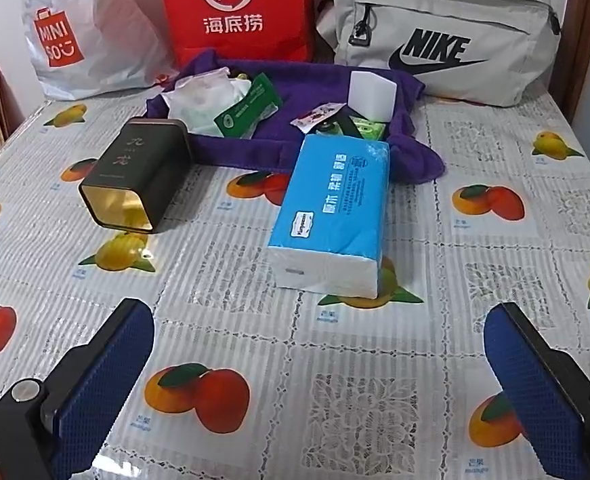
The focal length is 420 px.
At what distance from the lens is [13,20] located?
0.685 m

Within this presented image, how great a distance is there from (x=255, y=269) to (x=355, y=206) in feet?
0.361

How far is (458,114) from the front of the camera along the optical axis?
1.741 feet

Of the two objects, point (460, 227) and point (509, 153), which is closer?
point (460, 227)

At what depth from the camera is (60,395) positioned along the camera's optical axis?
0.235ft

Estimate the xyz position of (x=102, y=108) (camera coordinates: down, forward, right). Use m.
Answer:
(-0.203, 0.603, -0.317)

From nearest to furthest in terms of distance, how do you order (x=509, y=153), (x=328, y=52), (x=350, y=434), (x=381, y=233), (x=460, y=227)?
(x=350, y=434), (x=381, y=233), (x=460, y=227), (x=509, y=153), (x=328, y=52)

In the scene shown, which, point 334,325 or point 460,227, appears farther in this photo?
point 460,227

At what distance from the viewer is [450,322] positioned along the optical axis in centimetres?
32.6

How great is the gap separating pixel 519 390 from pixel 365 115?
45.0 centimetres

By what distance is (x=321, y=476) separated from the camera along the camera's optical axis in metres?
0.254

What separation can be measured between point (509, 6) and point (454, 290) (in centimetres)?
43.1

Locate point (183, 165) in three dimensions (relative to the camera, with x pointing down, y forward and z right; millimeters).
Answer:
(-82, 460, -128)

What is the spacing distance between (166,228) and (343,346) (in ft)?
0.724

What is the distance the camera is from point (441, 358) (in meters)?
0.306

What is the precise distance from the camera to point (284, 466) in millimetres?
260

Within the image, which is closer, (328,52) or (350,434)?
(350,434)

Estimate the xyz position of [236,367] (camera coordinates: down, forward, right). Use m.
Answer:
(0.101, 0.316, -0.047)

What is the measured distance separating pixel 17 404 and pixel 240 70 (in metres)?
0.608

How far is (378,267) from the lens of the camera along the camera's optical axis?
32.0cm

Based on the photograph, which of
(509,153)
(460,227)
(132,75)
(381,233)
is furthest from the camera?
(132,75)

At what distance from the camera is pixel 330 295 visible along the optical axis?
355mm

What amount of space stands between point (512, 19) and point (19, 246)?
0.715m
